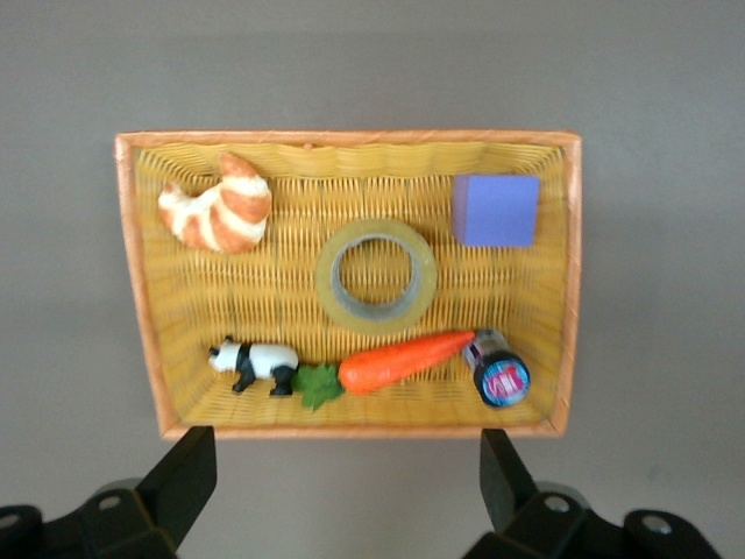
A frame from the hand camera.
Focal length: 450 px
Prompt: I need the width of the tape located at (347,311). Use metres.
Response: ~0.110 metres

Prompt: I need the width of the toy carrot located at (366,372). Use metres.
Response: ~0.033 metres

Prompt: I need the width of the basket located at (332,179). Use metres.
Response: ~0.279 metres

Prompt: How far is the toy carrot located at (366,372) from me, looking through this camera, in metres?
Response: ~0.454 metres

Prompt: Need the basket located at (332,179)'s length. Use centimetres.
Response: ~39.8 centimetres

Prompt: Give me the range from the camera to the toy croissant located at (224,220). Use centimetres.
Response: ~40.0 centimetres

